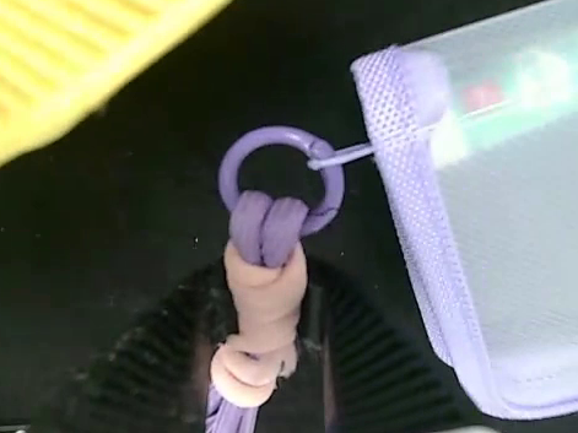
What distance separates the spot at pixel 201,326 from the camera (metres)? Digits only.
0.112
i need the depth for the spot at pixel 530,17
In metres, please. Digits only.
0.145
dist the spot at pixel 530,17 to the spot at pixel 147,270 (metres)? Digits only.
0.145
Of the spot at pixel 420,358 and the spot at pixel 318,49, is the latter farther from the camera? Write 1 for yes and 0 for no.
1
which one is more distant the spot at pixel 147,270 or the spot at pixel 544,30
spot at pixel 147,270
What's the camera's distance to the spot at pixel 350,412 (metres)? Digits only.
0.089
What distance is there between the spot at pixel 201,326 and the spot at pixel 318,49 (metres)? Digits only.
0.086
